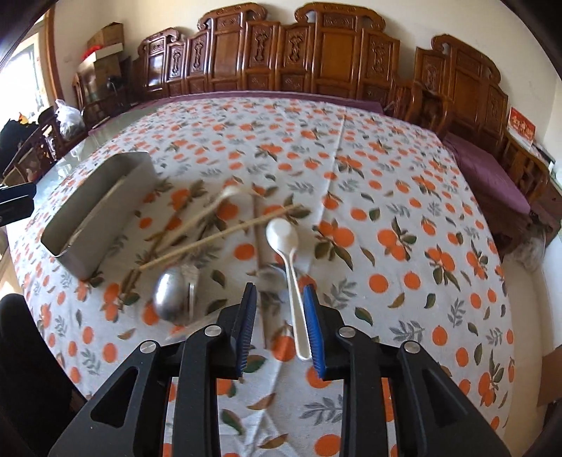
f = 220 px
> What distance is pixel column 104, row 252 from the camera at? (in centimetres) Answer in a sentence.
The camera is separated from pixel column 104, row 252 by 20.9 centimetres.
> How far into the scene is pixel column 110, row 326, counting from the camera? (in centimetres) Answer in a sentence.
The z-distance from the camera to pixel column 110, row 326 is 15.7 centimetres.
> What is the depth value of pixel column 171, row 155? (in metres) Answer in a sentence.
Pixel column 171, row 155 appears at a camera distance of 0.359 metres.
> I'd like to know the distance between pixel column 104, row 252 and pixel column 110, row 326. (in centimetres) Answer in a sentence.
As the crow flies, pixel column 104, row 252 to pixel column 110, row 326 is 10.3 centimetres.
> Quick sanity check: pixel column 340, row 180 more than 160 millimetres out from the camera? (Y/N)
Y
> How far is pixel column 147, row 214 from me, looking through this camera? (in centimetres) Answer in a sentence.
Pixel column 147, row 214 sits 25.6 centimetres from the camera.
